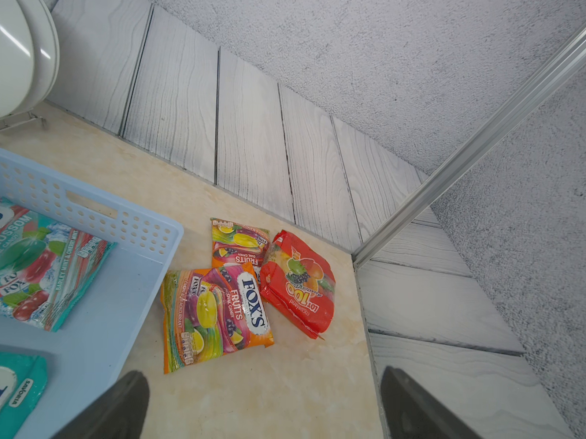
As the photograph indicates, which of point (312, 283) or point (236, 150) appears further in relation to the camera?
point (236, 150)

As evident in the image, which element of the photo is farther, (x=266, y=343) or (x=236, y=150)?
(x=236, y=150)

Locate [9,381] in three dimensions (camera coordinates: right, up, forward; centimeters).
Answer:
(-26.6, -14.1, 19.4)

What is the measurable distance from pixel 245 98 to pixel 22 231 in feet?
1.322

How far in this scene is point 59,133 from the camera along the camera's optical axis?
42.3 cm

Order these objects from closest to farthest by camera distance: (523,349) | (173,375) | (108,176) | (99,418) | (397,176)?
(99,418), (173,375), (523,349), (108,176), (397,176)

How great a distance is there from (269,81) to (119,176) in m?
0.328

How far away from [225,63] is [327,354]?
20.65 inches

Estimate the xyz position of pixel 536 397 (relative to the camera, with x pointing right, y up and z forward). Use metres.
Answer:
(0.296, -0.204, 0.326)

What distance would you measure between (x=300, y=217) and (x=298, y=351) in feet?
1.042

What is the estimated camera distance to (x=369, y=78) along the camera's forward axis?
48.6 cm

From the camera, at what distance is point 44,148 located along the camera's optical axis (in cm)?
38.7

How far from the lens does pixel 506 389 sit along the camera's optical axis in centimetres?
34.9

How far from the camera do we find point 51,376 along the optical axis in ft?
0.725

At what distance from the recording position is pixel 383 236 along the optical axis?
2.122ft

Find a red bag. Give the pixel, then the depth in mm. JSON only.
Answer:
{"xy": [300, 289], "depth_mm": 415}

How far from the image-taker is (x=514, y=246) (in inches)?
16.55

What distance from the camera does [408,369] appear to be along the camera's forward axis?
0.462 meters
